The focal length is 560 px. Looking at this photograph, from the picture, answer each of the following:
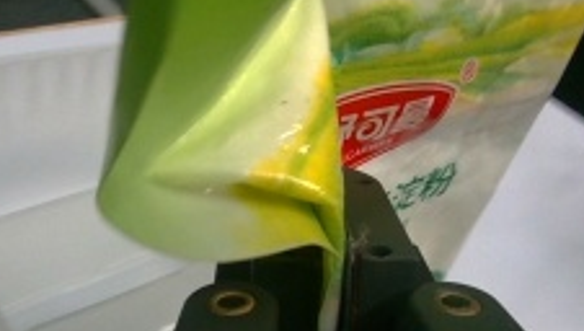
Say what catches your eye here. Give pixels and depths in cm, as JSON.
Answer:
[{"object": "green-and-white printed snack bag", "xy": [432, 81], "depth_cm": 12.2}]

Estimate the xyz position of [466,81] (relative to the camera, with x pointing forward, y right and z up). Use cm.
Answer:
(13.1, 3.9, 1.9)

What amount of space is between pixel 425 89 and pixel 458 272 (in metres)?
0.289

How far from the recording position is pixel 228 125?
2.97 inches

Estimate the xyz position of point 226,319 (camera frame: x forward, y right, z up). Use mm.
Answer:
(68, -8, -19)

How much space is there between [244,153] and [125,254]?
24.4 cm

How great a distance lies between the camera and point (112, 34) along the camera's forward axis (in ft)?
1.514

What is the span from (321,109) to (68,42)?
0.404 meters

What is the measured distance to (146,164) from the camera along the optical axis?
0.238 feet

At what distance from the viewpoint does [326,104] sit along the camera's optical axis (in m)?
0.080

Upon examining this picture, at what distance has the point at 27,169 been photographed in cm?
28.5

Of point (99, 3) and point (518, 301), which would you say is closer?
point (518, 301)

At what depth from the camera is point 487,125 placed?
15.4 cm

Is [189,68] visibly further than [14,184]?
No

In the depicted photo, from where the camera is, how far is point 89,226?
0.991ft

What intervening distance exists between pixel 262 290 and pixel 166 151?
0.074 ft

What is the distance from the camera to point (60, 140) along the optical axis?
292mm

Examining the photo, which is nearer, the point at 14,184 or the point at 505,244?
the point at 14,184
